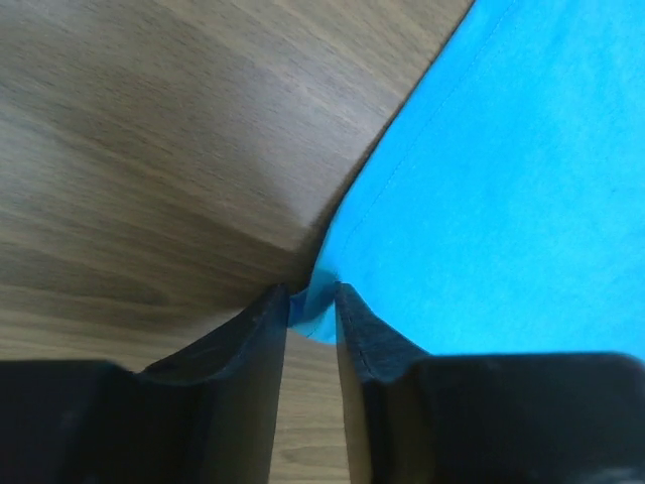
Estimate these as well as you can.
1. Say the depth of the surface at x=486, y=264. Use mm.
193mm.
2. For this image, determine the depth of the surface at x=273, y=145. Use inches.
4.9in.
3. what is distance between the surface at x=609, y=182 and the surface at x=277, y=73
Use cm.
18.6cm.
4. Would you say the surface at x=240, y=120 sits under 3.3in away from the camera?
Nope.
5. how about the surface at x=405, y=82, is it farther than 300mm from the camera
Nope.
